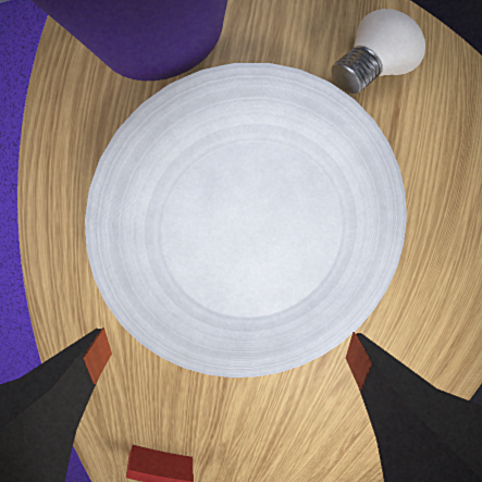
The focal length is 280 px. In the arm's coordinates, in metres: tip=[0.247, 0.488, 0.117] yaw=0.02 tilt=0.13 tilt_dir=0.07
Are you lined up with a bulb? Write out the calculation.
Bulb: pixel (380, 50)
Where the gripper would land: (212, 246)
Error right in the image ~ 0.103 m
Error up in the image ~ 0.141 m
Image right, in the arm's axes = (cos(yaw), sin(yaw)) = (cos(0.02), sin(0.02)) = (1.000, 0.020)
Image up, in the arm's axes = (-sin(yaw), cos(yaw)) = (-0.020, 1.000)
Move = error right * image right + error up * image up = 0.103 * (1.000, 0.020) + 0.141 * (-0.020, 1.000) = (0.100, 0.143) m
Target = tip + move = (0.247, 0.488) + (0.100, 0.143) = (0.347, 0.631) m
Length of the move = sqrt(0.100**2 + 0.143**2) = 0.174 m
Lined up (within 0.02 m)? 0.174 >= 0.02, so no
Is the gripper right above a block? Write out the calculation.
Block: pixel (160, 467)
Where the gripper would land: (212, 246)
Error right in the image ~ -0.082 m
Error up in the image ~ -0.279 m
Image right, in the arm's axes = (cos(yaw), sin(yaw)) = (cos(0.02), sin(0.02)) = (1.000, 0.020)
Image up, in the arm's axes = (-sin(yaw), cos(yaw)) = (-0.020, 1.000)
Move = error right * image right + error up * image up = -0.082 * (1.000, 0.020) + (-0.279) * (-0.020, 1.000) = (-0.076, -0.281) m
Target = tip + move = (0.247, 0.488) + (-0.076, -0.281) = (0.171, 0.207) m
Length of the move = sqrt((-0.076)**2 + (-0.281)**2) = 0.291 m
Lined up (within 0.02 m)? 0.291 >= 0.02, so no
